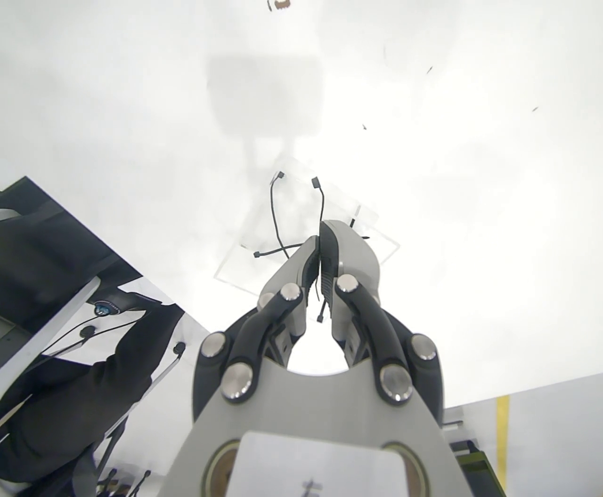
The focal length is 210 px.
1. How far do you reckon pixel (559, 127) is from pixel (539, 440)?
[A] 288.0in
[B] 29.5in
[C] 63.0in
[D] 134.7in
D
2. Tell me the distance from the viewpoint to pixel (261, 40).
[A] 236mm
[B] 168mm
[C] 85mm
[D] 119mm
D
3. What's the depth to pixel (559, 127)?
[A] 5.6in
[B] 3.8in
A
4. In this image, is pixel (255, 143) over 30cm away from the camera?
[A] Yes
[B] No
B
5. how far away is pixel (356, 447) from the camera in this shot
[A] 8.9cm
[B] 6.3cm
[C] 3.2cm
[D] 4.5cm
D
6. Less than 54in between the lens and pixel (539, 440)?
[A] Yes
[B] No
B
